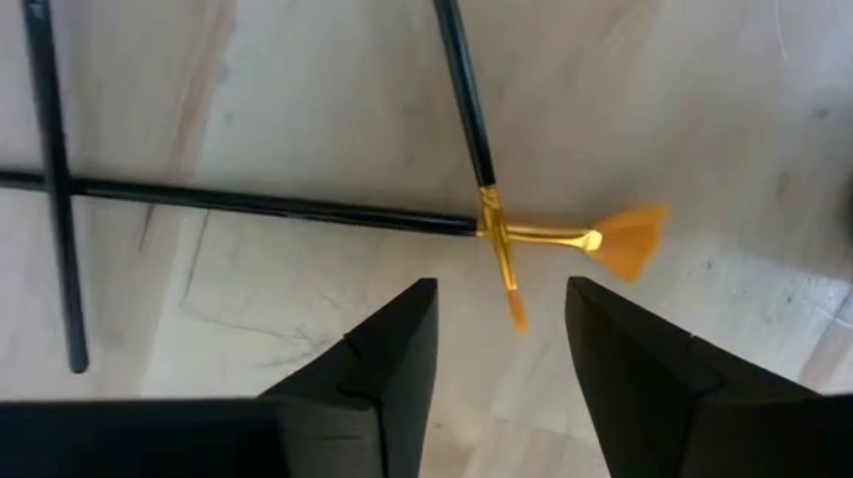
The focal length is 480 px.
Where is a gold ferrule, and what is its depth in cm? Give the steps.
Location: (494, 219)
Edge pixels: (485, 186), (508, 289)
Size in the image = √((508 - 485)² + (289 - 186)²) = 106 px
Physical size ≈ 2.8 cm
Depth = focal length · physical size / size in the image = 480 · 2.8 / 106 = 12.7 cm
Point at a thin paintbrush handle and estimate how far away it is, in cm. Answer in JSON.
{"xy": [485, 166], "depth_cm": 11.6}
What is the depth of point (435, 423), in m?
0.134
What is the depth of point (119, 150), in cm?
10.8
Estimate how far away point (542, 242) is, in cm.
12.2
